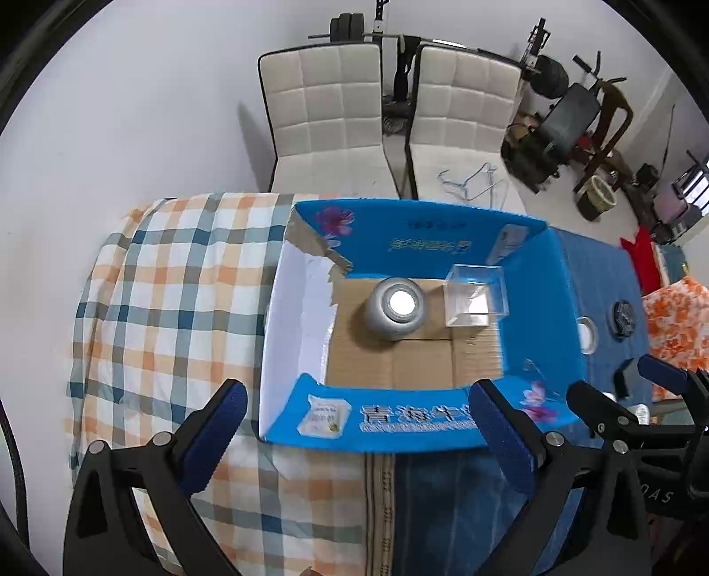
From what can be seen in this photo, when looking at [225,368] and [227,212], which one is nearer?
[225,368]

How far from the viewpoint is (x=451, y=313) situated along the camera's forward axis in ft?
1.179

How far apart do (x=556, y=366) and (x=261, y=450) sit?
388mm

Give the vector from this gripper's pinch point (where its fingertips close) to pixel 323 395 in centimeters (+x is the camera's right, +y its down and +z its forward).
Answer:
(-3.8, 7.8, 17.9)

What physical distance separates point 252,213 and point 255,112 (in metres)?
0.851

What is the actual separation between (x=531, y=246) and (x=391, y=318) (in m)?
0.220

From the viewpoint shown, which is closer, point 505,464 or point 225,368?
point 505,464

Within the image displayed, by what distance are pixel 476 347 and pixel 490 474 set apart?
0.187 metres

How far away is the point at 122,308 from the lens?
350 mm

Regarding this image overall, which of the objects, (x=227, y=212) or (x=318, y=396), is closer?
(x=318, y=396)

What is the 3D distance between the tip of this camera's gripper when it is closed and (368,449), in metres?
0.124

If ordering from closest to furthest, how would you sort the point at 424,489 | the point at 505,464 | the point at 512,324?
1. the point at 505,464
2. the point at 424,489
3. the point at 512,324

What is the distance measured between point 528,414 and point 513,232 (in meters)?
0.226

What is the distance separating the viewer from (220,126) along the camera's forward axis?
2.321 ft

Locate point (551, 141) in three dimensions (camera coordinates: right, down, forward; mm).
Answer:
(1195, -978, 1122)

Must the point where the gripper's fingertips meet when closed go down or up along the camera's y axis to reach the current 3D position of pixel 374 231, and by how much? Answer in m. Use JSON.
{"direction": "up", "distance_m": 0.119}

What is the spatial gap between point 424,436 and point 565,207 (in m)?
1.968

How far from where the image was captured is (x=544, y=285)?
0.951 feet

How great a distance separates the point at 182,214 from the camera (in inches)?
16.31

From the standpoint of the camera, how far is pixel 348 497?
0.283 m

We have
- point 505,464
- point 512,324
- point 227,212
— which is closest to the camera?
point 505,464

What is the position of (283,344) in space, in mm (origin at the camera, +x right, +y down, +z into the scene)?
(-76, 46, 276)

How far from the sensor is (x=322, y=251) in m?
0.346

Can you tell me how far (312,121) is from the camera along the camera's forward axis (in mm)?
803

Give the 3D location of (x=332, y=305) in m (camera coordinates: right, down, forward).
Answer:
(-0.031, 0.007, 0.361)

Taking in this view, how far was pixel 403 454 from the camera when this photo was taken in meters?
0.302

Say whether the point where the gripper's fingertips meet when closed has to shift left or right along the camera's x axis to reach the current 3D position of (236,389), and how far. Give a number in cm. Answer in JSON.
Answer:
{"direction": "left", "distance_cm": 4.7}
